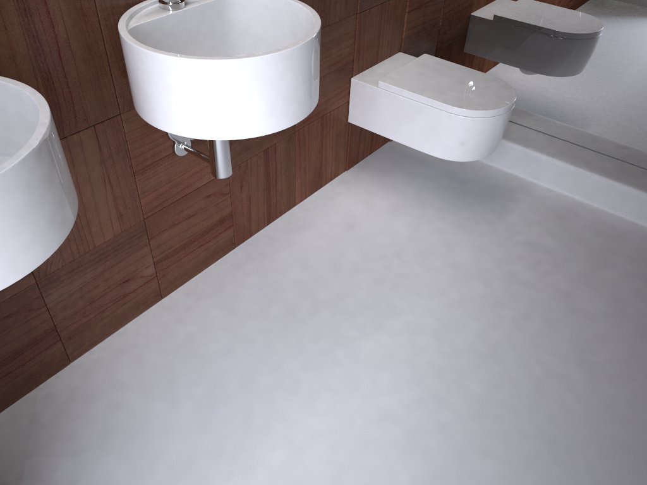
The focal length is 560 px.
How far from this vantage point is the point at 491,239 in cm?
201

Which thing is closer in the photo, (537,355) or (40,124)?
(40,124)

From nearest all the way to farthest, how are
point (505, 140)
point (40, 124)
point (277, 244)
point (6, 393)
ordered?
point (40, 124) → point (6, 393) → point (277, 244) → point (505, 140)

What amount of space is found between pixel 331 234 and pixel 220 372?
2.22 feet

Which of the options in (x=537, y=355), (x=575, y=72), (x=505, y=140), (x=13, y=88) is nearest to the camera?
(x=13, y=88)

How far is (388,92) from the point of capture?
196 cm

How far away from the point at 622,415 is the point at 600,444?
0.13m

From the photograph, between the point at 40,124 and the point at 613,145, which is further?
the point at 613,145

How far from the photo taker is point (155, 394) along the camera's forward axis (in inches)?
58.3

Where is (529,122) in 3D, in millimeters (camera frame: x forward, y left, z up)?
(2350, -865, 505)

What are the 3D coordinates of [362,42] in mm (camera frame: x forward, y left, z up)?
(1986, -138, 709)

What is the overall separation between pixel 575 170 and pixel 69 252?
5.92 ft

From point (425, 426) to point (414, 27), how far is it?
154 cm

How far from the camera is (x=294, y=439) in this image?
54.9 inches

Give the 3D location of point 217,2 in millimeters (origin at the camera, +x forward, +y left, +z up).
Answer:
(1300, 247, 556)

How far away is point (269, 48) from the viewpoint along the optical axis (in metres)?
1.38

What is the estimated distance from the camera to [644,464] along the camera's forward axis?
1.38m

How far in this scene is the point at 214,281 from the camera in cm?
180

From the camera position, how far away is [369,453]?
1374 millimetres

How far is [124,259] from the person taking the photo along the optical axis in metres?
1.53

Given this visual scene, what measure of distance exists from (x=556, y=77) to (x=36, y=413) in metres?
2.11

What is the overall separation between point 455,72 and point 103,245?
136cm

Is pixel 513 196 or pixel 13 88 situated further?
pixel 513 196
